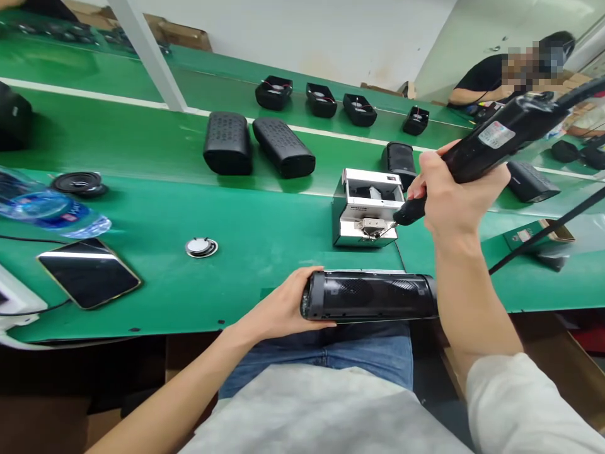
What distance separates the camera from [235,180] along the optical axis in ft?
1.926

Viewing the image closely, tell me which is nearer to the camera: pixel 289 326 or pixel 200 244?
pixel 289 326

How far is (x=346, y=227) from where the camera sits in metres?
0.396

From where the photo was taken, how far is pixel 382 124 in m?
0.869

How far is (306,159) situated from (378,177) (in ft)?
0.720

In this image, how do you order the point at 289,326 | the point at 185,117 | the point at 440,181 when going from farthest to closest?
the point at 185,117
the point at 289,326
the point at 440,181

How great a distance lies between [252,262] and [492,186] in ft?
1.356

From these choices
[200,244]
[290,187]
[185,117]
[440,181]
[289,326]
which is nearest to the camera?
[440,181]

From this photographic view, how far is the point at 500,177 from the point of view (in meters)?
0.145

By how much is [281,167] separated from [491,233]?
68.0 centimetres

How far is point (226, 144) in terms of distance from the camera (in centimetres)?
51.8

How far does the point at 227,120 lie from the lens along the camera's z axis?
572 millimetres

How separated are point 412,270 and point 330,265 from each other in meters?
0.193

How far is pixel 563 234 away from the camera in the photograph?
14.49 inches

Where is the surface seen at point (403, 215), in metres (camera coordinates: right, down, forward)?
(0.137, -0.020, 0.245)

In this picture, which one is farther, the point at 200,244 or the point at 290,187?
the point at 290,187

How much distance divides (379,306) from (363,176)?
0.327 meters

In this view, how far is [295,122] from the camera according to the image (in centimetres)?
93.7

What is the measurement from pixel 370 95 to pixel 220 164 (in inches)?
43.52

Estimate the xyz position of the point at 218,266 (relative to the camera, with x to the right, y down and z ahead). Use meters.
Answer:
(-0.151, 0.100, 0.427)

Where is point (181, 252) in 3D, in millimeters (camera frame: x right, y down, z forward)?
(-223, 65, 450)

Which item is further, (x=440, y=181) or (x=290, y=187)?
(x=290, y=187)

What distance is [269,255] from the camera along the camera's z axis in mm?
439
